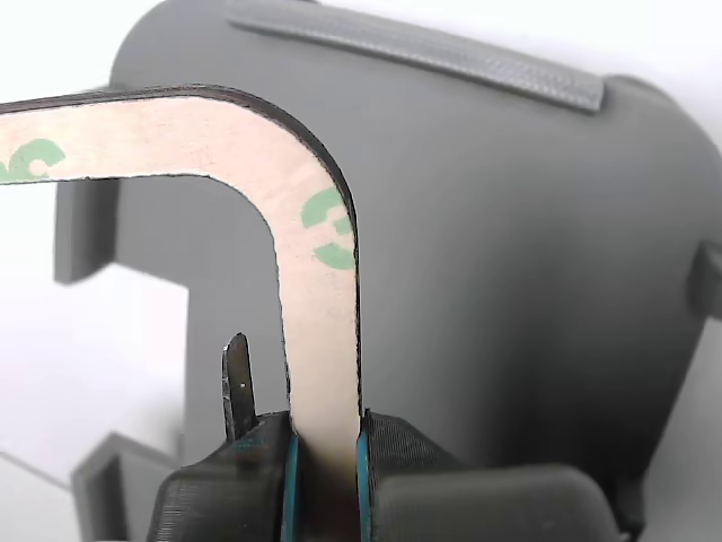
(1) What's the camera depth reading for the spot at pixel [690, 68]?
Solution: 20.6cm
